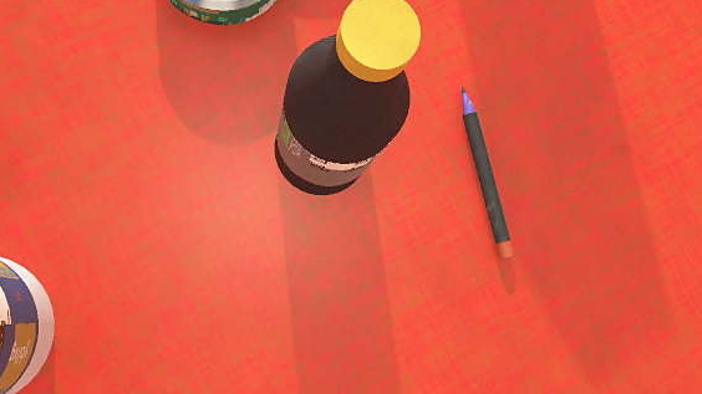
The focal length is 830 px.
> Looking at this photo, is the bottle seen at (x=347, y=96) or the surface at (x=481, y=144) farther from where the picture was taken? Answer in a sentence.
From the camera's viewpoint, the farther of the bottle seen at (x=347, y=96) and the surface at (x=481, y=144) is the surface at (x=481, y=144).
> How far from the pen seen at (x=487, y=179) is the bottle seen at (x=347, y=96)? (in m) Answer in a sentence.
Taking depth into account, the bottle seen at (x=347, y=96) and the pen seen at (x=487, y=179) are 0.210 m apart.
> How far away from the viewer does the pen seen at (x=487, y=179) sit? (in m) Answer in a sentence.
The camera's distance to the pen seen at (x=487, y=179) comes out to 0.538 m.
